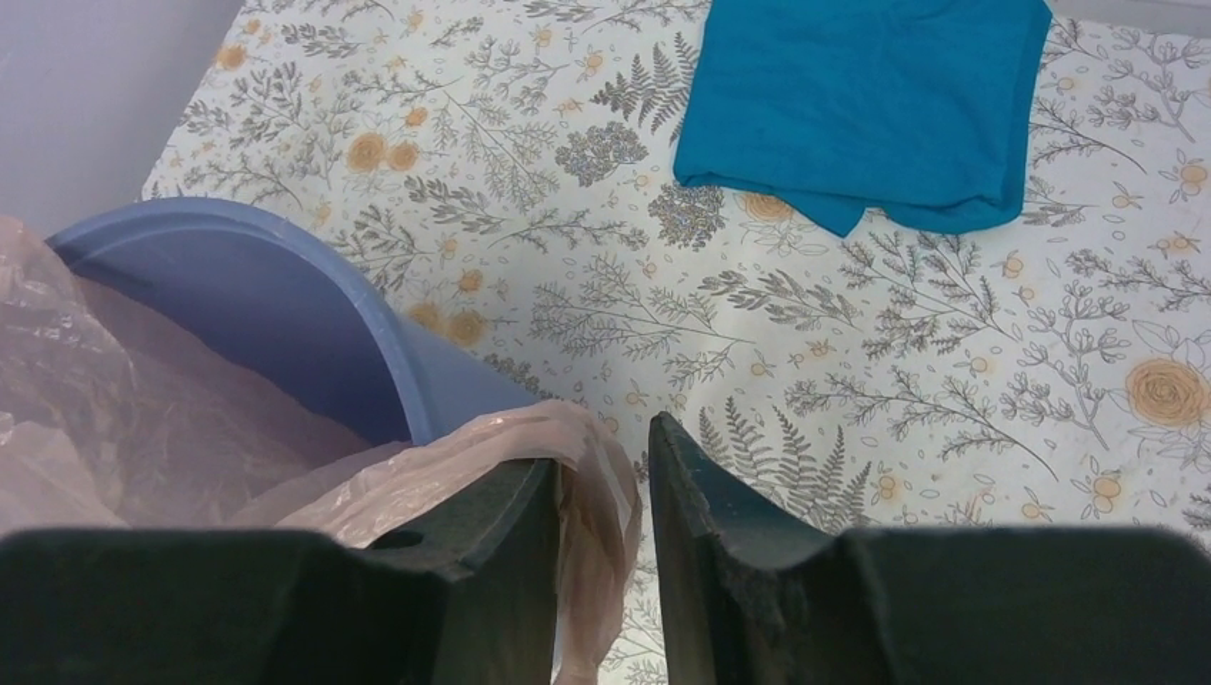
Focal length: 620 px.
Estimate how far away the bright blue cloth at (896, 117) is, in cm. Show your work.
Actual size ≈ 22.5 cm
Edge pixels: (686, 117), (1027, 117)
Size in the image = 1027 − 686 = 341 px
Distance from the camera = focal length × actual size ÷ size in the image = 620 × 22.5 ÷ 341 = 40.9 cm
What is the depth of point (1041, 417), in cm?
36.5
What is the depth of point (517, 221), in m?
0.49
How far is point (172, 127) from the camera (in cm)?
66.4
